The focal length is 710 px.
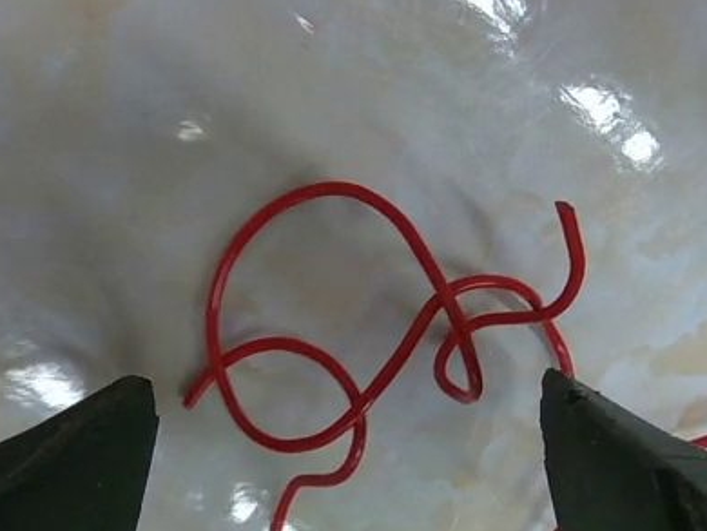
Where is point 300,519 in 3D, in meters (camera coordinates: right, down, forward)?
(-0.013, 0.061, 0.166)

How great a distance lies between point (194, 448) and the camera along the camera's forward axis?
15.8cm

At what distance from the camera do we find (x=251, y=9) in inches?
5.30

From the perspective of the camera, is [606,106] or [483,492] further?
[483,492]

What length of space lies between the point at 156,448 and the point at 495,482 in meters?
0.08

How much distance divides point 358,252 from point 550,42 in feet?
0.19

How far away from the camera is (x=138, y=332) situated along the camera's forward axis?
5.86 inches

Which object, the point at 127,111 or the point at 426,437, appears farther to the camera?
the point at 426,437

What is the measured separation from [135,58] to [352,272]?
0.06 meters

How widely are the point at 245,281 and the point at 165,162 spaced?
0.03 m

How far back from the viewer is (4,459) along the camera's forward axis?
0.09 meters

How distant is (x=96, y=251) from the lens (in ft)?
0.47

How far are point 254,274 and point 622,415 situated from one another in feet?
0.25

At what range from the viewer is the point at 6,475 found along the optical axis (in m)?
0.09

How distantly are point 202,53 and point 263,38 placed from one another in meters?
0.01

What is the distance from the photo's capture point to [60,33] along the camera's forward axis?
0.431 feet

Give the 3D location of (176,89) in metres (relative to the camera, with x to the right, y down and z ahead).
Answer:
(-0.034, -0.034, 0.137)

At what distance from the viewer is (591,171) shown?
0.15 metres

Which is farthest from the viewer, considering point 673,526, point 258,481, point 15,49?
point 258,481

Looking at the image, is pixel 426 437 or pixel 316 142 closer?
pixel 316 142

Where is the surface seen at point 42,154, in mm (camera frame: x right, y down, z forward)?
(-60, -21, 137)

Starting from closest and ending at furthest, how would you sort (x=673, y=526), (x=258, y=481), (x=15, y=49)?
(x=673, y=526) < (x=15, y=49) < (x=258, y=481)

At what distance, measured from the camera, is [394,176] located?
0.15 metres
